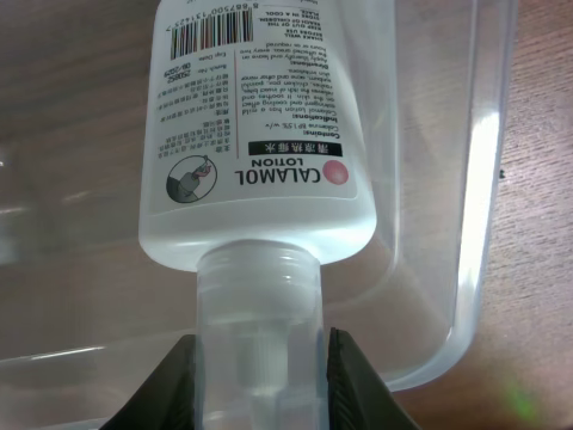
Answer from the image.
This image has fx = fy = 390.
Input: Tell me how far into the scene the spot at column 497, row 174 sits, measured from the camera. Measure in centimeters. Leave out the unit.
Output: 19.9
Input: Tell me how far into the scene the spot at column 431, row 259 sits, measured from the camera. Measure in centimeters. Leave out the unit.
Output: 21.8
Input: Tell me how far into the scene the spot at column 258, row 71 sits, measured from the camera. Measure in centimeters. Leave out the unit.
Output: 8.6
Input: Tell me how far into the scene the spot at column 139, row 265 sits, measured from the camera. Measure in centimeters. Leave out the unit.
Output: 19.7
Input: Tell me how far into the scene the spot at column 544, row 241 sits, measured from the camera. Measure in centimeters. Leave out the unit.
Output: 22.3
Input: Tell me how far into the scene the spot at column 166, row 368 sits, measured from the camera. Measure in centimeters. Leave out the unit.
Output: 7.3
